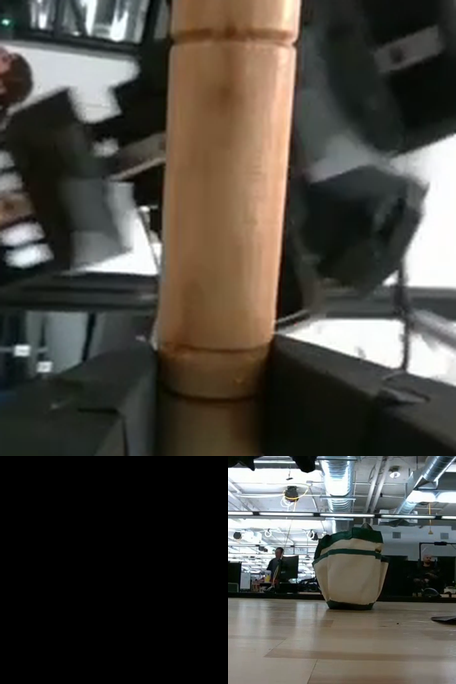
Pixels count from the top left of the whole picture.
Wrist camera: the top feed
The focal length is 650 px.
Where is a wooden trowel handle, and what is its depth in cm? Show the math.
Pixel: (228, 135)
Edges: (164, 201), (282, 207)
Size in the image = √((282 − 164)² + (207 − 201)²) = 118 px
Physical size ≈ 1.7 cm
Depth = focal length × physical size / size in the image = 650 × 1.7 / 118 = 9.4 cm
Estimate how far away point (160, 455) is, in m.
0.100
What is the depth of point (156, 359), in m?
0.098
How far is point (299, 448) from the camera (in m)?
0.084
